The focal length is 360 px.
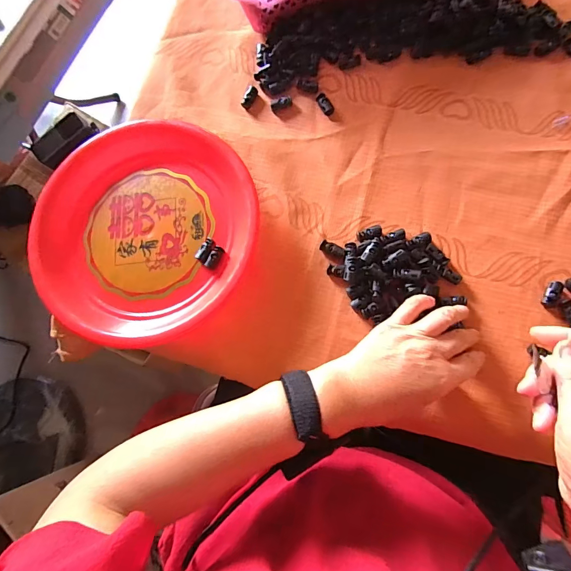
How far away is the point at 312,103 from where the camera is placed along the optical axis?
45.6 cm

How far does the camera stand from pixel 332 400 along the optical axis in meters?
0.294

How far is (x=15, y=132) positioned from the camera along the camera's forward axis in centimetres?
63.3

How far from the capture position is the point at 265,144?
0.450 m

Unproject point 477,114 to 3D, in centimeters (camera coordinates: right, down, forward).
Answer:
(22.6, -20.1, 43.2)

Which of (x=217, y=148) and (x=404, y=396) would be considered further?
(x=217, y=148)

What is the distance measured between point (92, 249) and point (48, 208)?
0.067 metres

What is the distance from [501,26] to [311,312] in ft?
1.333

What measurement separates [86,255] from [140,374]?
2.462ft

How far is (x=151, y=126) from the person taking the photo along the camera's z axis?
0.423 metres

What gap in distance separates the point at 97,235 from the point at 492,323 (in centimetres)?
45.3

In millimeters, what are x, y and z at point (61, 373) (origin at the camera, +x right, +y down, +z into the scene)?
(-573, 225, 922)

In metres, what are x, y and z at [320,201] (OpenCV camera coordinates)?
(0.041, -0.098, 0.428)

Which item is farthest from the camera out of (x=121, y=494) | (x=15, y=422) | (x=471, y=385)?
(x=15, y=422)

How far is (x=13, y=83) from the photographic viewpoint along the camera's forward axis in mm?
607

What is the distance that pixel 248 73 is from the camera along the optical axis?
47.7 centimetres

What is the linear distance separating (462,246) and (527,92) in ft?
0.671

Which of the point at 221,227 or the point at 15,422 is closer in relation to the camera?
the point at 221,227

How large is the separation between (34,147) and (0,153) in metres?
0.228

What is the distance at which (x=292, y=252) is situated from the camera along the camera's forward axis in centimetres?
41.3

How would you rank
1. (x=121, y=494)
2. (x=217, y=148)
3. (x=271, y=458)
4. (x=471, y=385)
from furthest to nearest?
(x=217, y=148)
(x=471, y=385)
(x=271, y=458)
(x=121, y=494)

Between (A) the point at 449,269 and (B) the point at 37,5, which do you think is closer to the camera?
(A) the point at 449,269

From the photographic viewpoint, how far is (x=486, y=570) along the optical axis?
32.6 centimetres
